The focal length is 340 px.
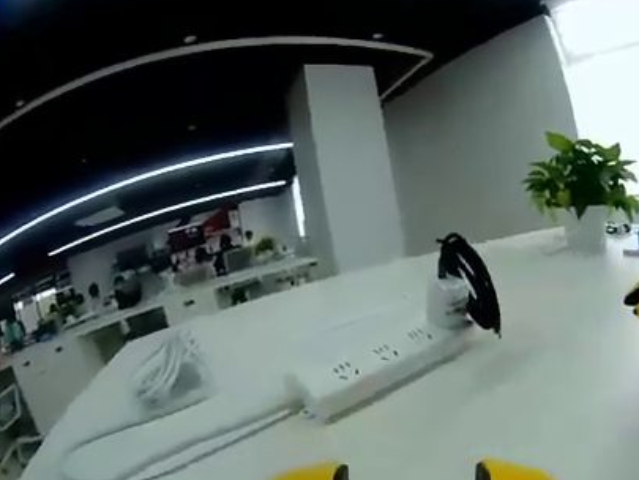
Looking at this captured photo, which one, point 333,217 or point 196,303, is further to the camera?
point 333,217

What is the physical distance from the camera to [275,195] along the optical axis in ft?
17.929

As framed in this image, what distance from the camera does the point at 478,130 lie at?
8.434 feet

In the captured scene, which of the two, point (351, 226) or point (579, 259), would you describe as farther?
point (351, 226)

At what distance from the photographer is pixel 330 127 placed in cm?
282.8

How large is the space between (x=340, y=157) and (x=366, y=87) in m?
0.761

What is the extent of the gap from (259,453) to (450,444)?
146mm

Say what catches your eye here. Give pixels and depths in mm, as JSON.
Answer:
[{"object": "white power strip", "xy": [379, 359], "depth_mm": 286}, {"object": "potted plant", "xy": [584, 182], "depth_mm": 682}, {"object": "white charger", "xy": [448, 299], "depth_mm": 310}, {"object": "broad white desk", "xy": [627, 433], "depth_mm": 111}]

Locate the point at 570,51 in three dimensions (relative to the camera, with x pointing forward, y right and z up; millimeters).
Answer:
(1651, 1624, 1531)

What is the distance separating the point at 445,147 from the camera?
2.983 metres

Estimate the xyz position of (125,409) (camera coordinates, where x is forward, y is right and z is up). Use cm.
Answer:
(36.5, -28.7, -20.5)

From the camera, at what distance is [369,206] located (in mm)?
2906

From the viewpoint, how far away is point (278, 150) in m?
5.333

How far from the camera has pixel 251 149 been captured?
16.127 ft

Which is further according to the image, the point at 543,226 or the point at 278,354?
the point at 543,226

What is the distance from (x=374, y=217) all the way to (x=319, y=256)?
2.058ft

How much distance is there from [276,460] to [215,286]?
2280mm

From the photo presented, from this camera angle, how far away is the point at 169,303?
87.68 inches
